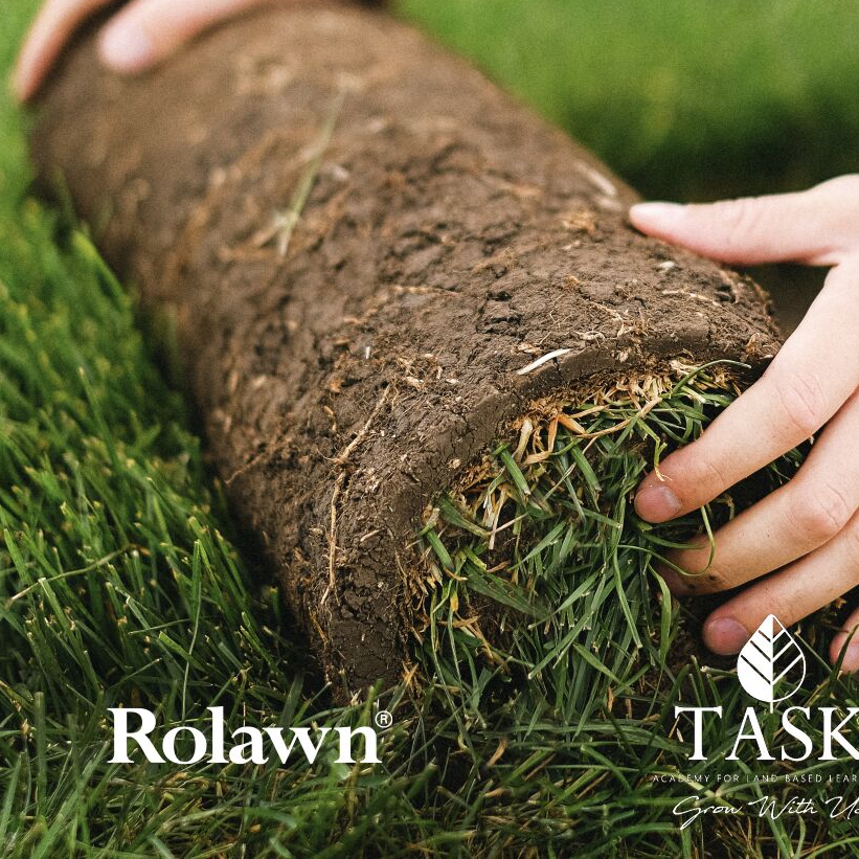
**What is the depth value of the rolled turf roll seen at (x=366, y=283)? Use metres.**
0.622 metres

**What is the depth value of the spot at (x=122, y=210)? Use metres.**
0.792 metres

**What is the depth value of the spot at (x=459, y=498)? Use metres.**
0.547 metres

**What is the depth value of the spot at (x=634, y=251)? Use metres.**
0.601 metres

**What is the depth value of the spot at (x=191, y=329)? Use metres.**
0.712 metres

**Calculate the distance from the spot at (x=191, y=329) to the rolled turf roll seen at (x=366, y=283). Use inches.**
5.1 inches

